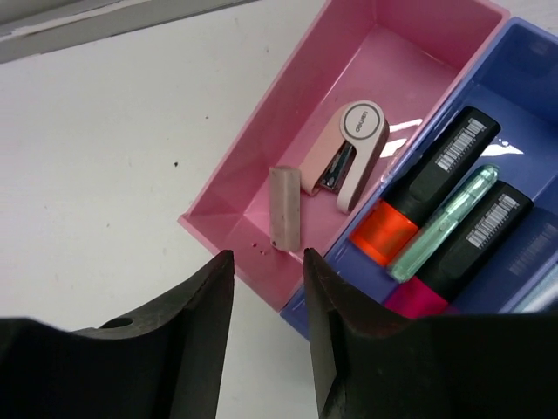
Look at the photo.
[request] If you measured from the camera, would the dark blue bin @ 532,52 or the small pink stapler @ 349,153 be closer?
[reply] the dark blue bin
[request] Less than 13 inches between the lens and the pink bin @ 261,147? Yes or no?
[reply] yes
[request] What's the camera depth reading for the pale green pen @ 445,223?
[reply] 7.4 inches
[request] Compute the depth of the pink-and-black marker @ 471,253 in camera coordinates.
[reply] 7.6 inches
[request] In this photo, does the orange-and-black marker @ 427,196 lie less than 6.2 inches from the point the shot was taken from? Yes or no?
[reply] no
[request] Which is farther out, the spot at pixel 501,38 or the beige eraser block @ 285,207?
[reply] the beige eraser block @ 285,207
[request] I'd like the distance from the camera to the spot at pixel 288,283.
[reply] 7.7 inches
